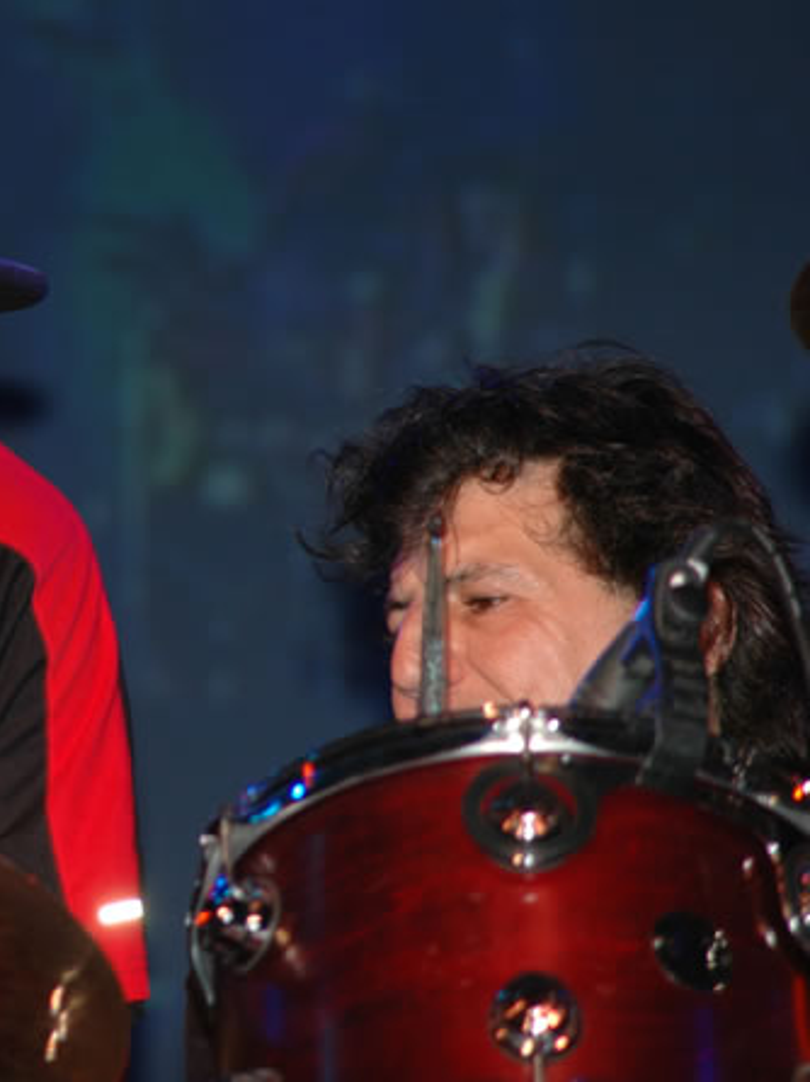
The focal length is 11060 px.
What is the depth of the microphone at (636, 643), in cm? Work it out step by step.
Edge pixels: (719, 529), (601, 711)
Physical size across the line of sight ≈ 12.8 cm
Size in pixels = sqrt((719 - 601)^2 + (711 - 529)^2) = 217 px
Depth = focal length * physical size / size in pixels = 11060 * 12.8 / 217 = 652.4 cm
